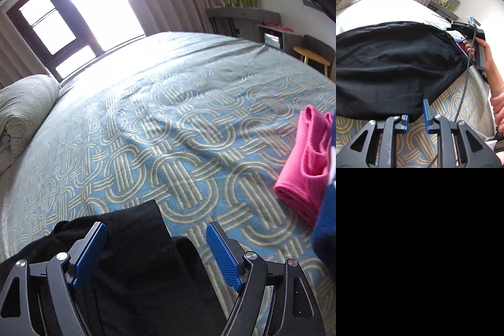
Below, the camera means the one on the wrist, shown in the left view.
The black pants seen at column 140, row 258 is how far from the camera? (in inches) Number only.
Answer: 4.6
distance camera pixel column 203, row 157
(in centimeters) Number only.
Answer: 19.2
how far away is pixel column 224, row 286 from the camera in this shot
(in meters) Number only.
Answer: 0.109
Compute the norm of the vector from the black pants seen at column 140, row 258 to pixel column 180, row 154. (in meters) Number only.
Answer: 0.134
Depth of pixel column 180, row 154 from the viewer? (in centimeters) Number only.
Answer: 20.6
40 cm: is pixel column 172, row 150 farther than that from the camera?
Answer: no
